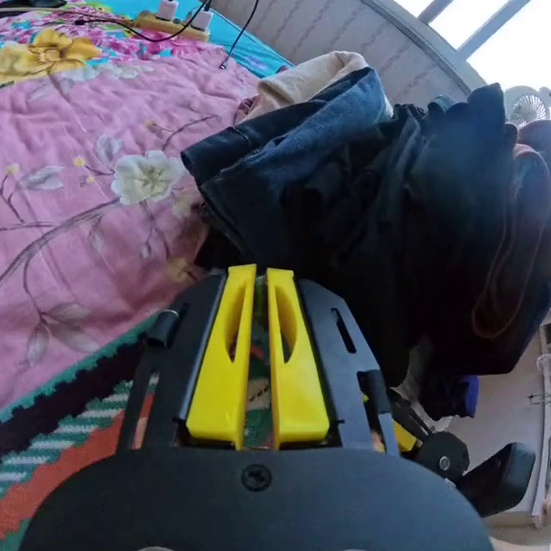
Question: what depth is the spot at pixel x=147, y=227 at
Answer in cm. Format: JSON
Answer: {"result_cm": 27.3}

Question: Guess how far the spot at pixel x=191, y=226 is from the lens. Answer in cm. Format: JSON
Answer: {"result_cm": 30.0}

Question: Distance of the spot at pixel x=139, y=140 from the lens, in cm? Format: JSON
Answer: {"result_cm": 31.1}

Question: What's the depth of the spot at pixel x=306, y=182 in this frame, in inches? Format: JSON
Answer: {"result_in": 8.2}

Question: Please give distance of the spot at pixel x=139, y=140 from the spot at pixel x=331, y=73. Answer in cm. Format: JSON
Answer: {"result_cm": 27.2}

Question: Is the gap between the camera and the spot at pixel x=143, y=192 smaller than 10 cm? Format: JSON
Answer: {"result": false}

